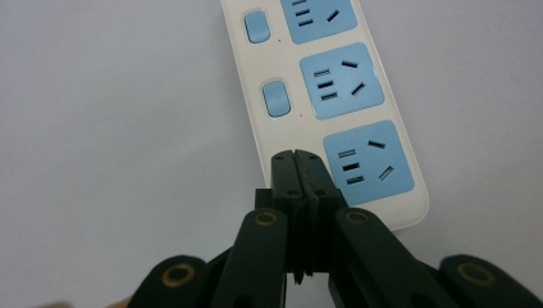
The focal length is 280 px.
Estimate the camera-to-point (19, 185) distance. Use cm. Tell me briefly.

The distance from the camera to point (19, 185) is 18.0 cm.

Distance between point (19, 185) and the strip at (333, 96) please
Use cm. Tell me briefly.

distance from point (19, 185) to the strip at (333, 96) is roughly 20.5 cm

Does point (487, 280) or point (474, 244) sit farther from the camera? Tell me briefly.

Given point (487, 280) and point (474, 244), the farther one from the lens is point (474, 244).

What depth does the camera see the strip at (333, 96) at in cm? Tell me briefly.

In this image, the depth of the strip at (333, 96) is roughly 13.7 cm.

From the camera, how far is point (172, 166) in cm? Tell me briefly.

The distance between the lens and point (172, 166) is 17.1 cm.

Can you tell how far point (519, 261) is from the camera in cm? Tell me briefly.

The estimated depth of point (519, 261) from the camera is 14.1 cm.

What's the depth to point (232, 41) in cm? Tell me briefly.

The distance between the lens and point (232, 41) is 15.1 cm.

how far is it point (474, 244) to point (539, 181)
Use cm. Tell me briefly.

Going straight from point (474, 244) to point (539, 181) covers 4.9 cm.

